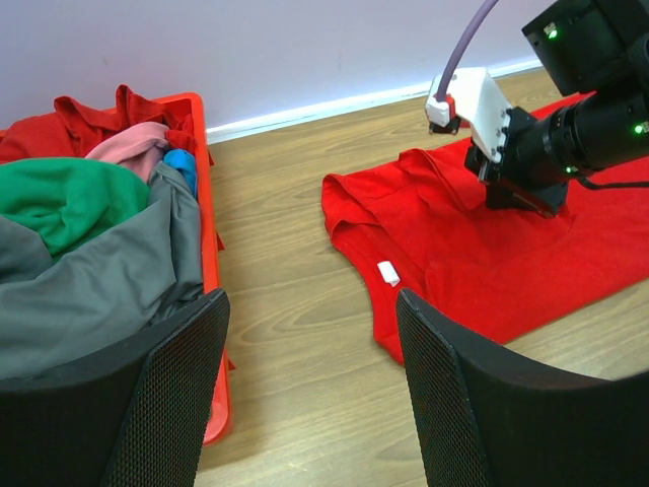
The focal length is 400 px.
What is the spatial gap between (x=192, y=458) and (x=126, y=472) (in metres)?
0.038

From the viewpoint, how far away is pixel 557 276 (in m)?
0.423

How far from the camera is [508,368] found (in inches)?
3.00

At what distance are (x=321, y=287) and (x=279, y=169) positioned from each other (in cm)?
19.4

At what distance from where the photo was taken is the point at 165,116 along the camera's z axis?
47.1 centimetres

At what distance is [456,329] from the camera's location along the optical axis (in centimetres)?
10.3

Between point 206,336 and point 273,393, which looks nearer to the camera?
point 206,336

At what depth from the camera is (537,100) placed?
59.3 cm

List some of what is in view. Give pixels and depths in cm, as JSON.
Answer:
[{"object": "red t-shirt", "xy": [477, 255], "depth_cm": 44.0}]

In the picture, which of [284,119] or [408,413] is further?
[284,119]

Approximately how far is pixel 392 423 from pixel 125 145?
0.379 metres

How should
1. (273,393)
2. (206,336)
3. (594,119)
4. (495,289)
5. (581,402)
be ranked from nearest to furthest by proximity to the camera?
(581,402) → (206,336) → (594,119) → (273,393) → (495,289)

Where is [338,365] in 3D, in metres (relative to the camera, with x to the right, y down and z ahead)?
(0.011, 0.116, 0.392)

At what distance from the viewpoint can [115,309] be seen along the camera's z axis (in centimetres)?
32.7

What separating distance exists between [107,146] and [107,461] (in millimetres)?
401

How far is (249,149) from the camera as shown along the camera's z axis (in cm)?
57.3

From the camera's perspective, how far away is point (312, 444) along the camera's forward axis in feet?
1.164

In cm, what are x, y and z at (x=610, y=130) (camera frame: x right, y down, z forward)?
(19.4, -8.1, 26.9)
